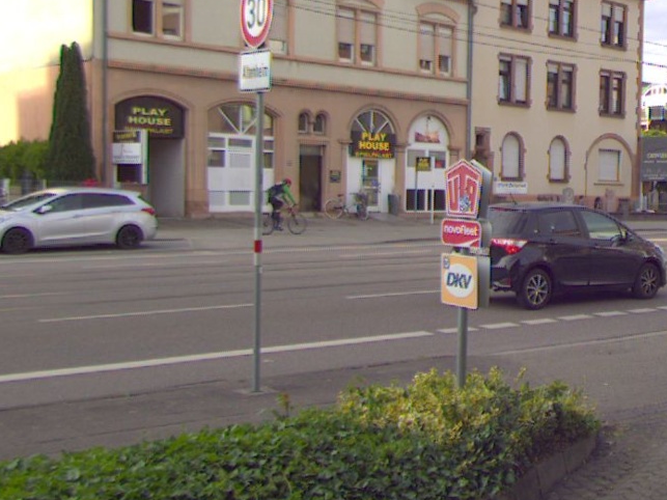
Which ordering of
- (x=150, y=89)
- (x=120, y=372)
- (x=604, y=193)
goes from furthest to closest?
(x=604, y=193) > (x=150, y=89) > (x=120, y=372)

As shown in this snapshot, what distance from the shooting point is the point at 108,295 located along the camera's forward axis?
15204mm

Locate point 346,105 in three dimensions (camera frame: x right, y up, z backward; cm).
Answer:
(62, 546, -4113)

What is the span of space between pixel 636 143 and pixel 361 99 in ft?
57.5

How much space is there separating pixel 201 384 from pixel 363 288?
23.8ft

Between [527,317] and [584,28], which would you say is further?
[584,28]

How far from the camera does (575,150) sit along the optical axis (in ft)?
161

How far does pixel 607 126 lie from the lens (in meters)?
50.2

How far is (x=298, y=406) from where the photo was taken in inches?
319

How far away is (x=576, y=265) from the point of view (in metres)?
15.1

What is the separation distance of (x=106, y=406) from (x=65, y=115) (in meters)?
27.8

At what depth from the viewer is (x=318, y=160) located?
40763mm

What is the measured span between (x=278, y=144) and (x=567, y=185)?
48.5 ft

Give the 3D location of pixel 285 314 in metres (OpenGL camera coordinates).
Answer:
(-0.54, -0.78, -13.56)

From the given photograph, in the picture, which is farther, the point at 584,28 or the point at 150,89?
the point at 584,28

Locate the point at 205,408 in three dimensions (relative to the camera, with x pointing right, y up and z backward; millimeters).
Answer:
(-885, -1122, -8042)

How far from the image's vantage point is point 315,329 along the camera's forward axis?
40.5 feet

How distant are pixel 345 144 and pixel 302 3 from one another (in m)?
5.43

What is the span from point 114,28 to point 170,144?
439 centimetres

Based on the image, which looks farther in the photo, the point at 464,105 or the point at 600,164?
the point at 600,164

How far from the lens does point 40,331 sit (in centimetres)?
1228

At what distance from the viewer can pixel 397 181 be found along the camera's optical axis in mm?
42729

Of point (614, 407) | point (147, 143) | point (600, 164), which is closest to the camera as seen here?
point (614, 407)
